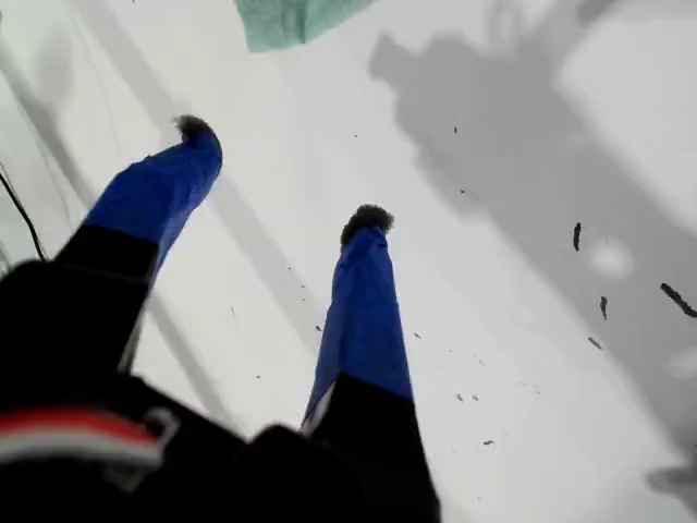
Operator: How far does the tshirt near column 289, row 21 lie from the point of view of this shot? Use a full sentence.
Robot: The camera is separated from the tshirt near column 289, row 21 by 0.251 m.
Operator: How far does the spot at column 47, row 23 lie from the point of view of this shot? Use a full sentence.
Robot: The camera is separated from the spot at column 47, row 23 by 0.390 m.
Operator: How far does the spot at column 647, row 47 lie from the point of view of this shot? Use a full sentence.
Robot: The camera is separated from the spot at column 647, row 47 by 0.175 m.
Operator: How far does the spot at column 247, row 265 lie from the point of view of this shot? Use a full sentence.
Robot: The camera is separated from the spot at column 247, row 265 by 0.351 m.
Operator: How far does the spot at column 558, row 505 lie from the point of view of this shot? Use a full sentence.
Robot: The camera is separated from the spot at column 558, row 505 by 0.264 m.
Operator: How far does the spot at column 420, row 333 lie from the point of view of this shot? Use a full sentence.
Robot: The camera is separated from the spot at column 420, row 333 by 0.274 m.
